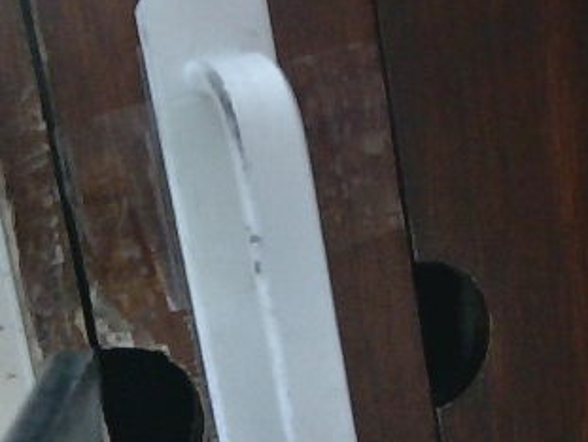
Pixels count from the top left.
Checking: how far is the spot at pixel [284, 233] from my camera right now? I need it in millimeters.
Around 172 millimeters.
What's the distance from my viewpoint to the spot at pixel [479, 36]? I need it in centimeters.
Around 21.9 centimeters.
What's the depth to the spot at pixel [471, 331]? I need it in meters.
Around 0.233 meters.
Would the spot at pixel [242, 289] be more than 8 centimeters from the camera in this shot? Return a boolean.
True
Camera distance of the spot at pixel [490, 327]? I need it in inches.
Around 9.2 inches.
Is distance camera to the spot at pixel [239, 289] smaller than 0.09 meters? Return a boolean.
False
